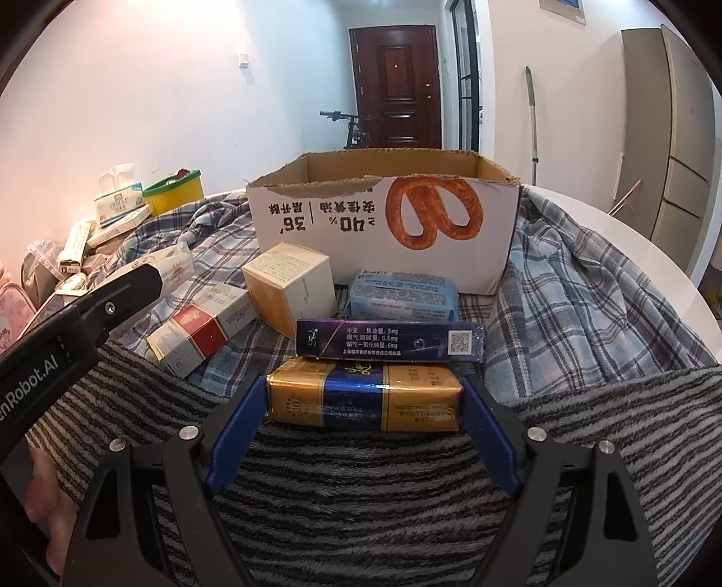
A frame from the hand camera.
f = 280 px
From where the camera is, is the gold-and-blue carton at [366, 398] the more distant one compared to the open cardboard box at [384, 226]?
no
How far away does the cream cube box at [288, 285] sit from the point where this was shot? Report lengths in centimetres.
17
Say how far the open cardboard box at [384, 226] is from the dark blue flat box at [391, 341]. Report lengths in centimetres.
10
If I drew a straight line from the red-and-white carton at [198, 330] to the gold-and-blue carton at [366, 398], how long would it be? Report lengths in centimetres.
13
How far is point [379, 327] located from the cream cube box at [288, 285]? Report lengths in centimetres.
7
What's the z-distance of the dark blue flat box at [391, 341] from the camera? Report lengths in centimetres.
13
